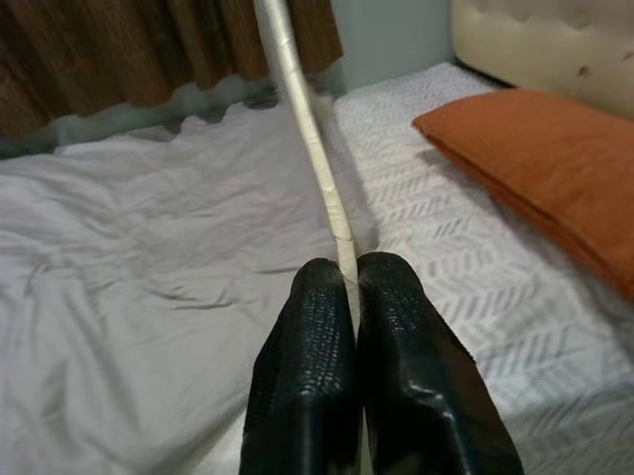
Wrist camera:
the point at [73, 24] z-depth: 938mm
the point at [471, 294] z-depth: 470mm
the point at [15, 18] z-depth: 903mm
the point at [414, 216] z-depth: 612mm
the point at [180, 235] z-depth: 691mm
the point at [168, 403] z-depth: 398mm
